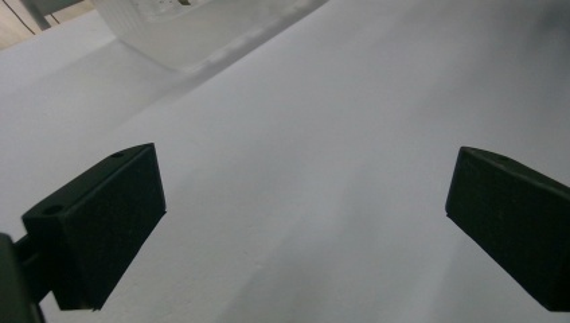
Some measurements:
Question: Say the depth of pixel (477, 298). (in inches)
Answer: About 5.1 in

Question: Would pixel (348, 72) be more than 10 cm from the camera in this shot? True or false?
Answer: True

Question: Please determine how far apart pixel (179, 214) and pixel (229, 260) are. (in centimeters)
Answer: About 4.3 cm

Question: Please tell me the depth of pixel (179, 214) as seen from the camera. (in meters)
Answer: About 0.169 m

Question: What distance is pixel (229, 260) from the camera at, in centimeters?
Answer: About 15.0 cm

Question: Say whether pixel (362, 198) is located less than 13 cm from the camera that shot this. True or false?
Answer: False

